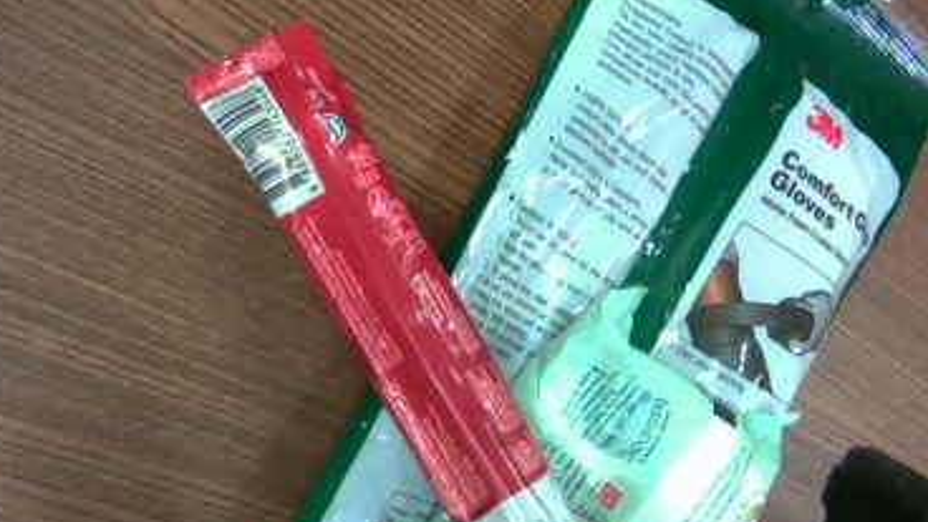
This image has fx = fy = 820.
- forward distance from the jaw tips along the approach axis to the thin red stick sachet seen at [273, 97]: 4 inches
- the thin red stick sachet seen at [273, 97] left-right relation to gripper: left
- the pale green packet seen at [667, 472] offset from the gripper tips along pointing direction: 3 inches
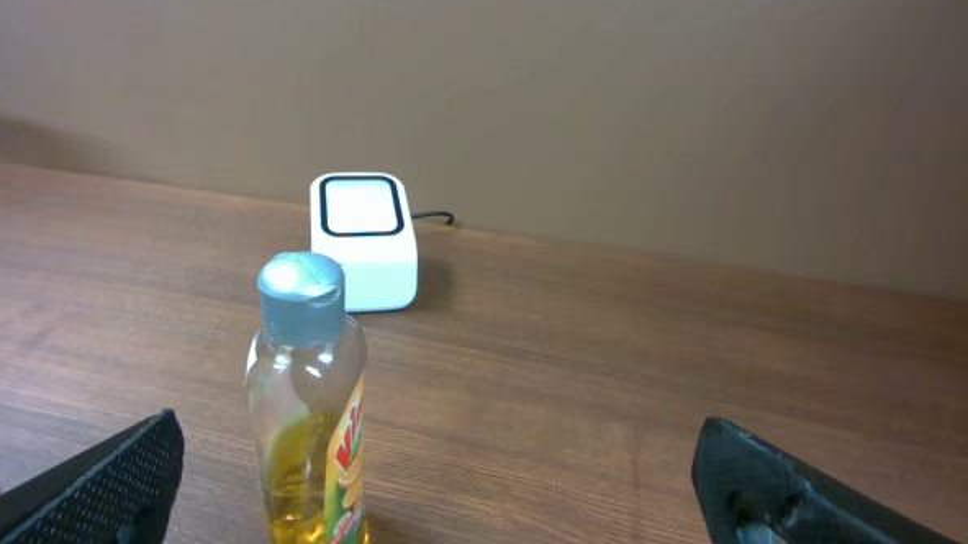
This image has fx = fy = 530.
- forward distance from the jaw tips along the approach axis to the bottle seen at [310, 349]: 4 inches
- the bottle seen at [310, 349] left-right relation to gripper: left
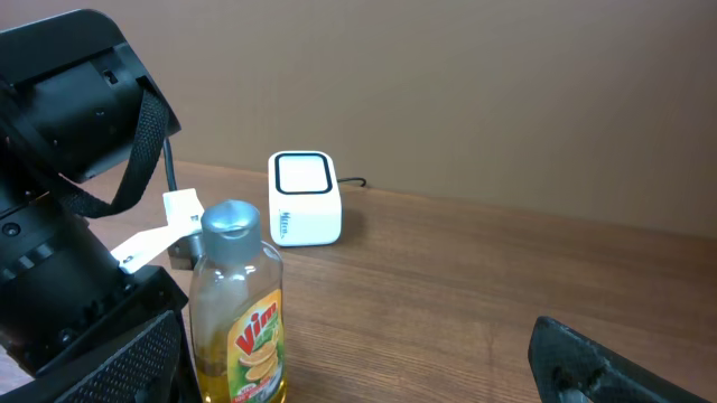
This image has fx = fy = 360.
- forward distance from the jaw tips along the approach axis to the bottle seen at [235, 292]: 3 inches
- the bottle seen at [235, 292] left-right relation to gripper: left
